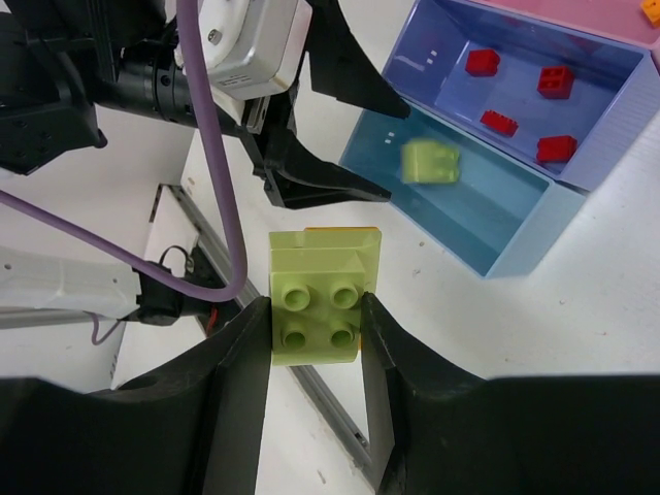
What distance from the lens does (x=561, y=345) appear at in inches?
11.57

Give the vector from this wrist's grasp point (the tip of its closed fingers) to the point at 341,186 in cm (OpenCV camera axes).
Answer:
(1.2, -6.1, 11.7)

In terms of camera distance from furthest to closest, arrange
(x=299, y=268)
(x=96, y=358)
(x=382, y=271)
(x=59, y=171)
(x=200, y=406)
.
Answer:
(x=96, y=358), (x=59, y=171), (x=382, y=271), (x=299, y=268), (x=200, y=406)

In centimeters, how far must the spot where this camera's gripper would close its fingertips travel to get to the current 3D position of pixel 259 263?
44.4

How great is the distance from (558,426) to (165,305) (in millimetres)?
602

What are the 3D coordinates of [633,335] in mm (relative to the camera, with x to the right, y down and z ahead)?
(197, 56, 263)

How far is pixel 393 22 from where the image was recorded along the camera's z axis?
1.357ft

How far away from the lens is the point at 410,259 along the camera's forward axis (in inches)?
15.47

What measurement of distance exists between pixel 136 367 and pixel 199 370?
995mm

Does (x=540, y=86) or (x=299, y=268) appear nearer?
(x=299, y=268)

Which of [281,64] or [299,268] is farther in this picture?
[281,64]

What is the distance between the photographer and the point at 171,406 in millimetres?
56

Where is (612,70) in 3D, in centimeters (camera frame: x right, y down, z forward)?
(17.8, -11.4, 25.6)

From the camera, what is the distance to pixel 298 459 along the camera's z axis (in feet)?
1.664

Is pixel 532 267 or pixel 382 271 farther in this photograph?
pixel 382 271

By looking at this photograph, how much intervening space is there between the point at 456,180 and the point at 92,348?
3.327ft

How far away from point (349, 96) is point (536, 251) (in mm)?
176

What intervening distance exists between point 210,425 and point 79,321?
105.6cm

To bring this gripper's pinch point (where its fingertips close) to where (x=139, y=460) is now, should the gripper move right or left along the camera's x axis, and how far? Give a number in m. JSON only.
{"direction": "left", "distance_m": 0.020}

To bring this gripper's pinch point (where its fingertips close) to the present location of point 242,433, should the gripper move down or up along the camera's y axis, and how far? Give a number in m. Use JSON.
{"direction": "down", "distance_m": 0.024}

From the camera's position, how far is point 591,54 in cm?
24.5

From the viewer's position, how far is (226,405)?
0.268ft

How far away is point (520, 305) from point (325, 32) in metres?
0.242

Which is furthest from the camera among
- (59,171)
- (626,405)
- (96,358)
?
(96,358)

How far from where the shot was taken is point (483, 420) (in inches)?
1.44

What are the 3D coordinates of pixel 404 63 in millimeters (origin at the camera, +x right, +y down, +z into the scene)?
(59, -151, 328)

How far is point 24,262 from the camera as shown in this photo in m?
0.429
